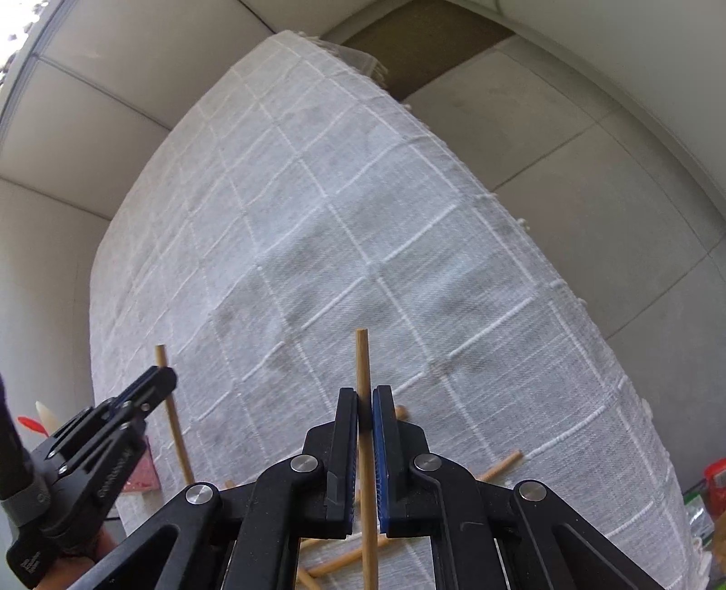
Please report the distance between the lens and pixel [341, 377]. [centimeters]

Looks like 19.8 cm.

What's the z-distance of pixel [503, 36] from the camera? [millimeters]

Around 519 mm.

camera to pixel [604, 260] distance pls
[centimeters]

The camera is 39.5 cm from pixel [604, 260].

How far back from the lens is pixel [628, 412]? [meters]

Its depth is about 0.127 m.

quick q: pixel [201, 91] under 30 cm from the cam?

no

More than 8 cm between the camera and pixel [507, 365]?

yes

